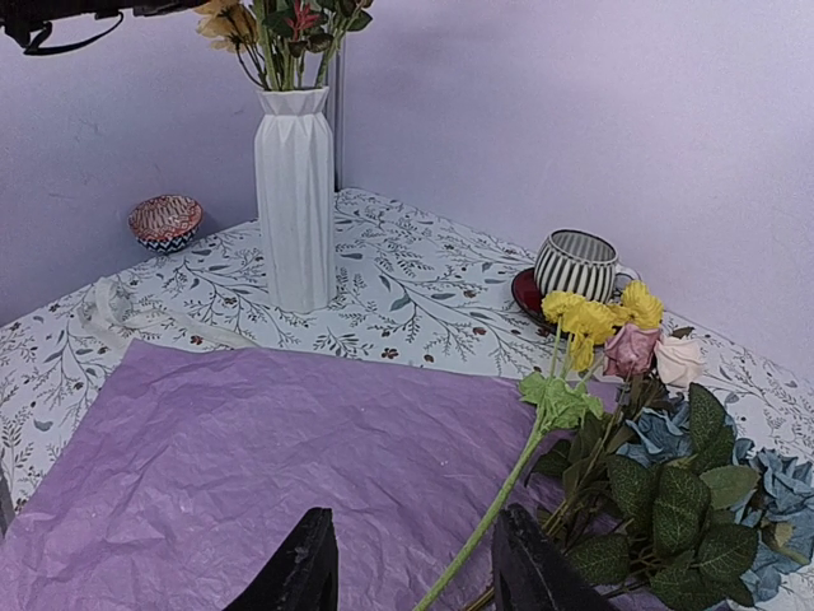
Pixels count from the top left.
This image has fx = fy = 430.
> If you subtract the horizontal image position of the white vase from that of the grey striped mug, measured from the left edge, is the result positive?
yes
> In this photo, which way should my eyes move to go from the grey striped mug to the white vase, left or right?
left
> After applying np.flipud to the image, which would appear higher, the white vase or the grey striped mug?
the grey striped mug
